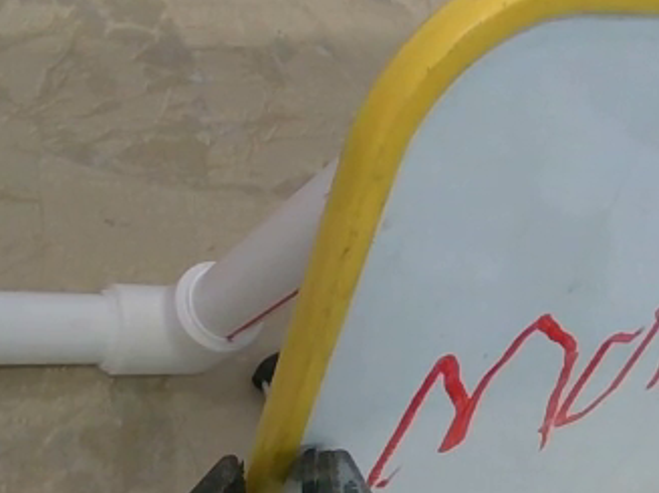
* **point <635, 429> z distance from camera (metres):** 0.221
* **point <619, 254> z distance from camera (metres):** 0.155
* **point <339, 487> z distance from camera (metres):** 0.124
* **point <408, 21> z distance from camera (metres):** 0.484
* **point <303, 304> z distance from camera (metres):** 0.124
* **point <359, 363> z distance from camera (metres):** 0.135
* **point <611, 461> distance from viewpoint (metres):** 0.228
